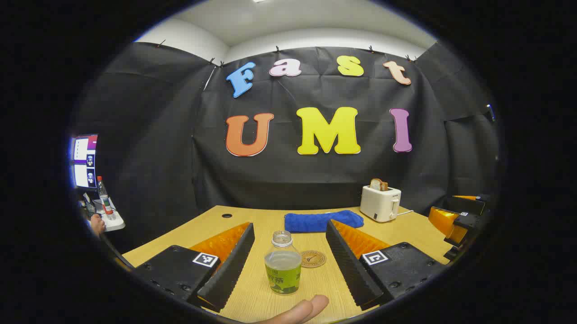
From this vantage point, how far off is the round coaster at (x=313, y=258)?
Approx. 0.30 meters
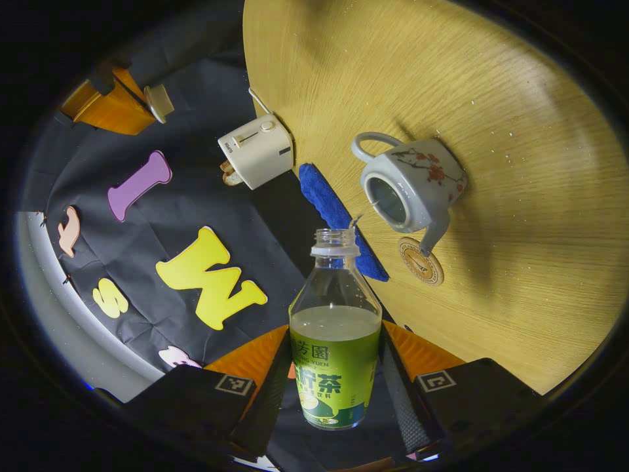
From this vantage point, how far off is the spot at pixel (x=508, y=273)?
Approx. 0.11 meters
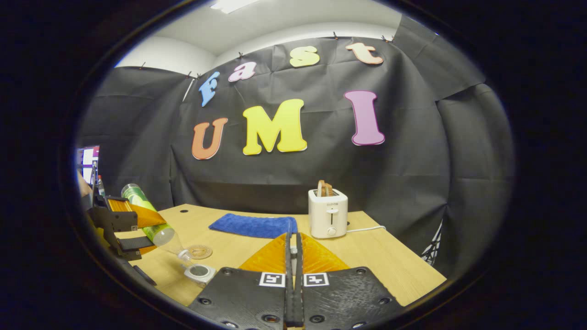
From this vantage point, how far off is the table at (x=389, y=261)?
Approx. 0.25 meters
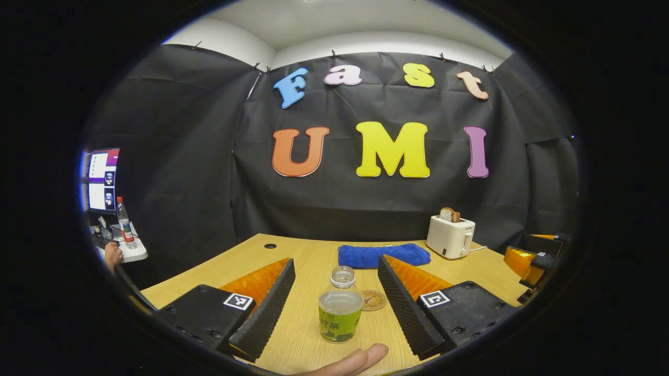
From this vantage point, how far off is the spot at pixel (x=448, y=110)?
Approx. 0.59 meters
